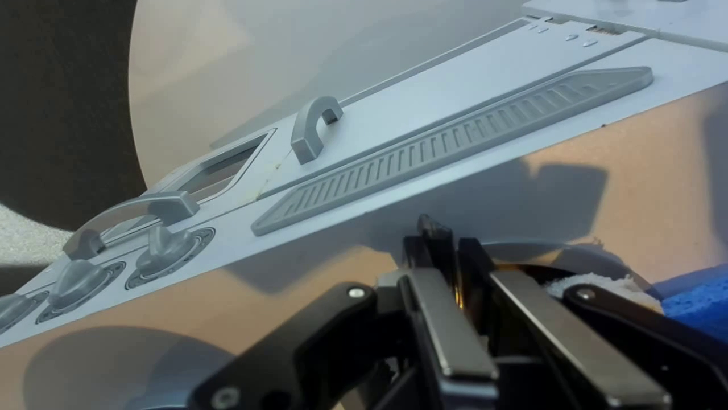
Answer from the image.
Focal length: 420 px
Depth estimate for the blue sponge @ [699, 302], please. Don't use digits. One hundred sixty-one millimetres.
So how far away from us is the spot at pixel [56, 231] in this picture? Don't use digits. One thousand seven hundred thirty-five millimetres.
Check: the spot at pixel [342, 191] nearer than 300 millimetres to camera? Yes.
